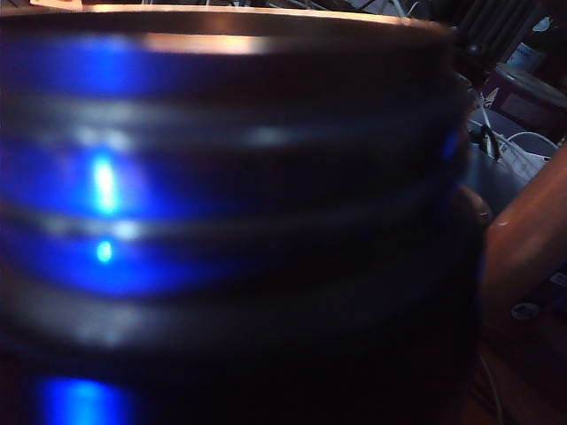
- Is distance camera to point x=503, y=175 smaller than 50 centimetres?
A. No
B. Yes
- B.
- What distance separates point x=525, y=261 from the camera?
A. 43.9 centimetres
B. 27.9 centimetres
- B.
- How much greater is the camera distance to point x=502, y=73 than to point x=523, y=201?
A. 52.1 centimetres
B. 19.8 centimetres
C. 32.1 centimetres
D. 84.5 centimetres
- C.
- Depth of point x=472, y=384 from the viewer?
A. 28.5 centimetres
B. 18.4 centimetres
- A.
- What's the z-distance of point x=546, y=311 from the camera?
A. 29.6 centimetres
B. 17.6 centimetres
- A.
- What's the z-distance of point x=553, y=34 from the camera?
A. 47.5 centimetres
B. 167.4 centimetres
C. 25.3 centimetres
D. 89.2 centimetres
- D.
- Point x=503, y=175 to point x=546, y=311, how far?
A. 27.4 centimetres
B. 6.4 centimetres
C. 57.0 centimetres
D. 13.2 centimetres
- D.
